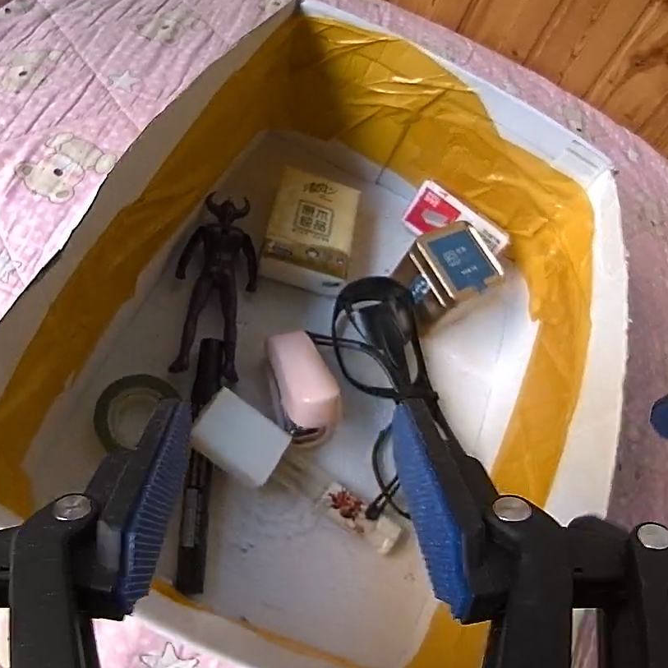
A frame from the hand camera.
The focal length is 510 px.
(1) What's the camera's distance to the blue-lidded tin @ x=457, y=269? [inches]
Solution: 11in.
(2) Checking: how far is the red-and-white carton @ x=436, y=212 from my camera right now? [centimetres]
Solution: I'd say 33cm.
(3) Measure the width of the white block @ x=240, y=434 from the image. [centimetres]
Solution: I'd say 4cm.
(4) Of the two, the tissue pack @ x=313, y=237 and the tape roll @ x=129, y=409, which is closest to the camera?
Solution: Closer: the tape roll
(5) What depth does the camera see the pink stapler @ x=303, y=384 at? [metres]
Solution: It's about 0.25m away.
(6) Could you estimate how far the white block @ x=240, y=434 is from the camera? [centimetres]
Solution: Approximately 23cm.
